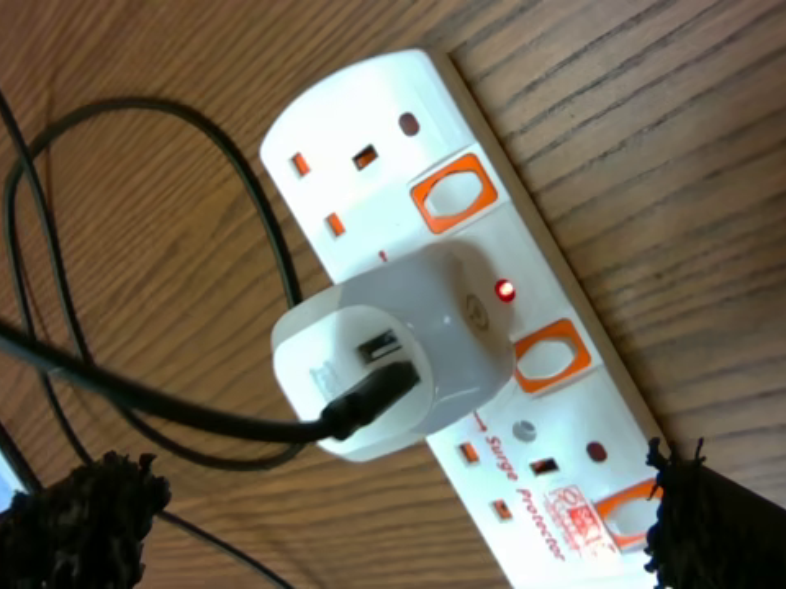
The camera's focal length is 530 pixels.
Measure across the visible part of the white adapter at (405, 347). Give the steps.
Real span ≈ 6.5 cm
Opposite edges: (293, 406), (495, 300)
Span in the image = sqrt((495 - 293)^2 + (406 - 300)^2) = 228 px
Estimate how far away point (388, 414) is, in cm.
13.7
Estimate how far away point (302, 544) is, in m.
0.27
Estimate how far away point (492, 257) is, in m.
0.15
